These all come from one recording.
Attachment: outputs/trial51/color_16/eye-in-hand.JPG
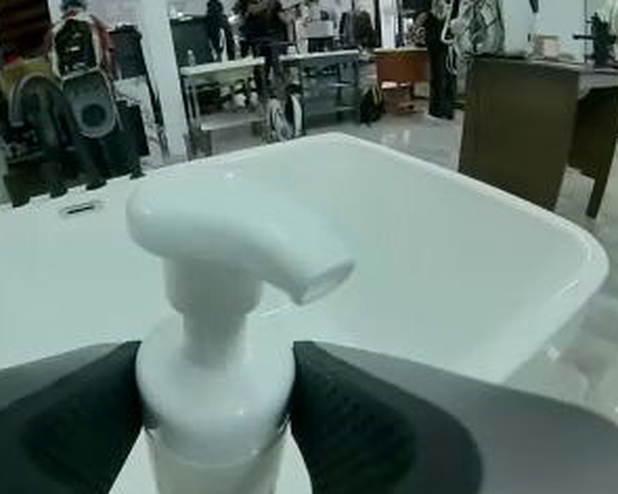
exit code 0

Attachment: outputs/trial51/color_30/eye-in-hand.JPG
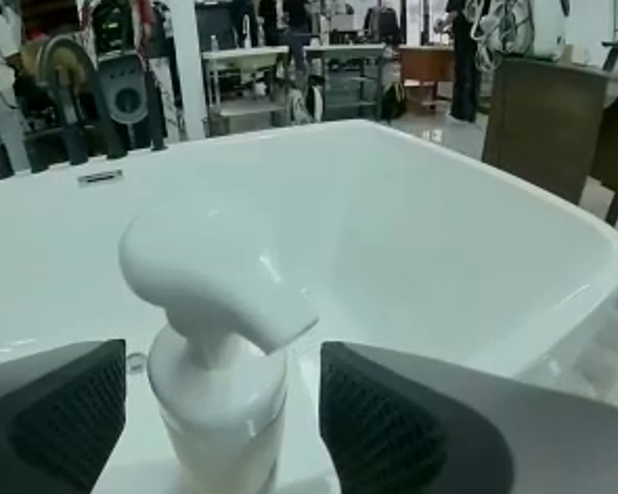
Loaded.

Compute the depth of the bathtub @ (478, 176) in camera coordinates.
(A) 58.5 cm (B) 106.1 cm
(A)
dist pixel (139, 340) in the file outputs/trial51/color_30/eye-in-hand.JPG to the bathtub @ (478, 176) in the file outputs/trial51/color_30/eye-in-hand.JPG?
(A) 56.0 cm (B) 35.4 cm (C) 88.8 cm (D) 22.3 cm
(C)
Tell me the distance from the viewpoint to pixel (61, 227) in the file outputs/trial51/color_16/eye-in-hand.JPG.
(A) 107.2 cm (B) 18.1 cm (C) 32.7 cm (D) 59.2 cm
(D)
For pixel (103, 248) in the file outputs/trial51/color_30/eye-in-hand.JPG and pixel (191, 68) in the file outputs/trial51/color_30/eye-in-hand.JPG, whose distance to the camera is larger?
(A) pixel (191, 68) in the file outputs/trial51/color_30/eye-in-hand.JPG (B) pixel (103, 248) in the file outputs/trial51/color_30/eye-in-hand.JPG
(A)
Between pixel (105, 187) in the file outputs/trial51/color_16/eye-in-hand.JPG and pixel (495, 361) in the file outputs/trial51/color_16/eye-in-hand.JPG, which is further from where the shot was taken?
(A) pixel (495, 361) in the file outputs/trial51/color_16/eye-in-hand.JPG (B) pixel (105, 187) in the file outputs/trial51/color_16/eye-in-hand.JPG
(B)
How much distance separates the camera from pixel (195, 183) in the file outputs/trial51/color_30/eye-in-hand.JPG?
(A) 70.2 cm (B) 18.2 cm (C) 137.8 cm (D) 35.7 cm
(A)
